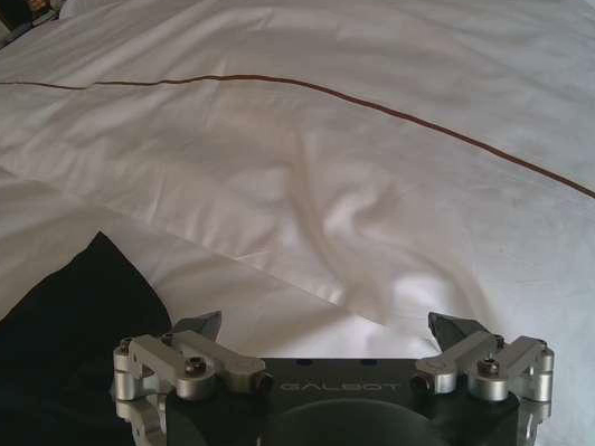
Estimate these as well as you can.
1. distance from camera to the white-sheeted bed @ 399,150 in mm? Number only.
332
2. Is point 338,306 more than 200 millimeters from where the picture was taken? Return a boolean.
true
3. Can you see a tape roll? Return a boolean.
false
